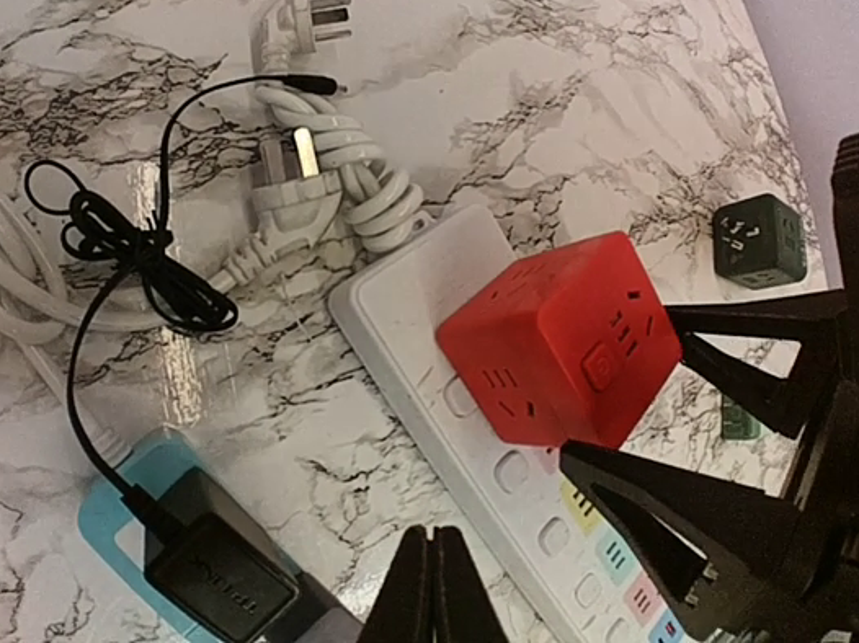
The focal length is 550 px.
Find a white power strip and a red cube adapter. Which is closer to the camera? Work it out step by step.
White power strip: at (565, 557), depth ≈ 22.4 cm
Red cube adapter: at (565, 350), depth ≈ 16.6 cm
Depths: 16.6 < 22.4
Closer to the camera: red cube adapter
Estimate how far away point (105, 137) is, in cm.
18.9
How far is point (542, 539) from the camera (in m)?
0.219
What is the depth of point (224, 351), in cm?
20.0
